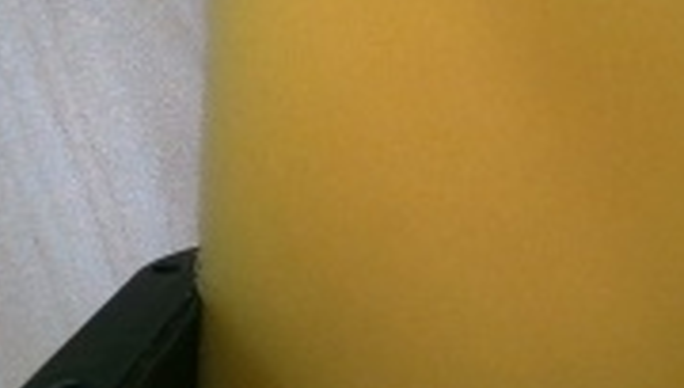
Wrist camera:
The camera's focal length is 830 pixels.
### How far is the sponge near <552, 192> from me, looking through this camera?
73 millimetres.

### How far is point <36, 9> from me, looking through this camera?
128 millimetres.

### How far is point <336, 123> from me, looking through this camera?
77 millimetres.

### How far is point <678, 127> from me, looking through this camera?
72 millimetres.

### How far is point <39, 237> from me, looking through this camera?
124 millimetres.

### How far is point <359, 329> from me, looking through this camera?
77 millimetres.

